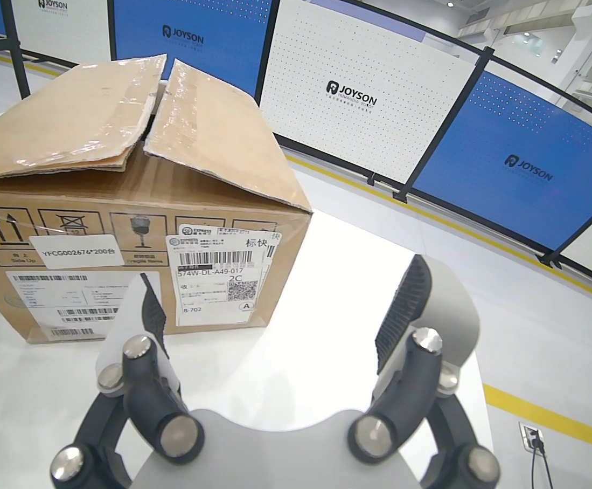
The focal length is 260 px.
Can you tell how far the spot at (175, 240) is from the camera?
Answer:
About 19 centimetres.
Camera distance of the spot at (409, 155)?
Answer:
About 227 centimetres.
farther from camera: the spot at (336, 174) than the spot at (515, 413)? (yes/no)
Answer:
Yes.
Depth reading at the spot at (20, 435)?
Answer:
About 17 centimetres.
Under 97 centimetres from the camera, the spot at (570, 229)? (yes/no)
Answer:
No.
What's the camera's distance to the spot at (396, 137)?
Answer:
About 222 centimetres.
Estimate, in the real 3D scene, the distance from the spot at (409, 155) to the spot at (175, 240).
Answer:
About 246 centimetres.
